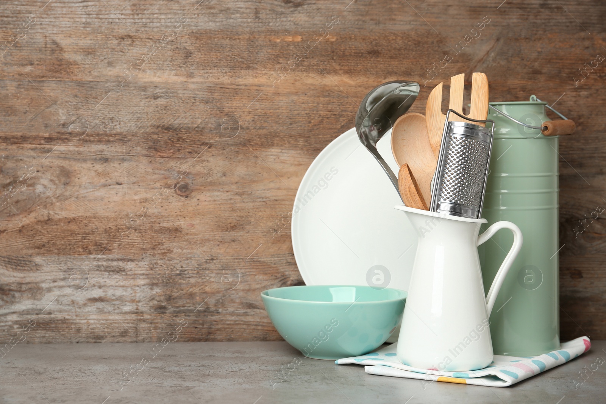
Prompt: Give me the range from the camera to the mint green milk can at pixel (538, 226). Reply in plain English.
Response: The mint green milk can at pixel (538, 226) lies at roughly 91.2 centimetres from the camera.

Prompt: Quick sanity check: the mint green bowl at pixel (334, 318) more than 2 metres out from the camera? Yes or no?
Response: no

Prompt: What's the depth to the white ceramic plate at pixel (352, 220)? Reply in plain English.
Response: The camera is separated from the white ceramic plate at pixel (352, 220) by 101.9 centimetres.

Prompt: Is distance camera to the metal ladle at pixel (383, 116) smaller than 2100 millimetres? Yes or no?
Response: yes

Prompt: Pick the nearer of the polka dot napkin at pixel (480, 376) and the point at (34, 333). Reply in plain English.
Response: When the polka dot napkin at pixel (480, 376) and the point at (34, 333) are compared by distance to the camera, the closer is the polka dot napkin at pixel (480, 376).

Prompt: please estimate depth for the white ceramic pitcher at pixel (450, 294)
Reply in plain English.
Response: In this image, the depth of the white ceramic pitcher at pixel (450, 294) is roughly 83.3 centimetres.

